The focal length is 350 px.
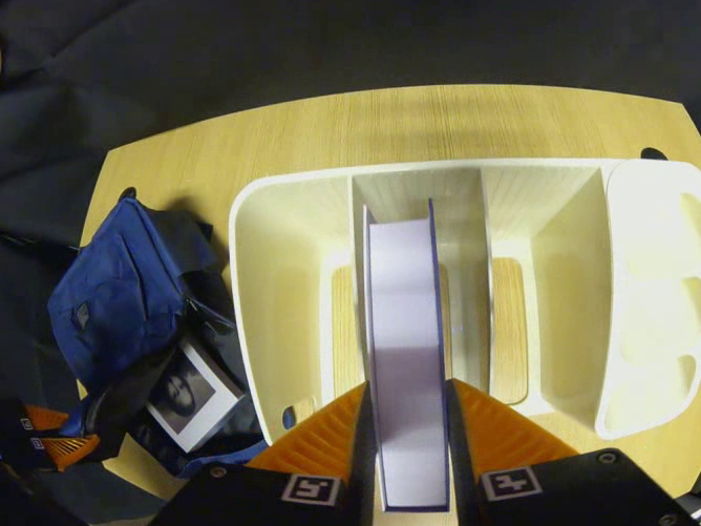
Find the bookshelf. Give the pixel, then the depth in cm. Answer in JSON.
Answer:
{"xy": [290, 279], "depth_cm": 31.5}

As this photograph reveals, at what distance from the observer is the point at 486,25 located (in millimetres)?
240

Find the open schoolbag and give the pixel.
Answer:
(115, 300)

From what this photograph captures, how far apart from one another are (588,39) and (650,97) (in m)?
0.22

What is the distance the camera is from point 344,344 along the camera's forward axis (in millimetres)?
355

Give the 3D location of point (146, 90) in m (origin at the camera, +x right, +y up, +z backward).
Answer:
(-0.275, 0.241, -0.321)

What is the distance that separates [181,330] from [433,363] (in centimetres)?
31.7

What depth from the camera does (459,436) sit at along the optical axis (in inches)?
3.99

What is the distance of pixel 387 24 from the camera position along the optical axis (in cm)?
25.2

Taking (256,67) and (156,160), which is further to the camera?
(156,160)

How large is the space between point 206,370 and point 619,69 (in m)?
0.67

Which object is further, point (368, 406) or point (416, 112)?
point (416, 112)

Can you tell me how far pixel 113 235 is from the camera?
343mm

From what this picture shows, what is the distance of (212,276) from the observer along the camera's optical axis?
0.41 meters

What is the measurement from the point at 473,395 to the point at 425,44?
36.8 centimetres

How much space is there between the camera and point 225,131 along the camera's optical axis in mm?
463

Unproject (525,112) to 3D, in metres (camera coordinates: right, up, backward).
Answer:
(0.220, 0.220, -0.350)

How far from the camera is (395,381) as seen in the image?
0.14m
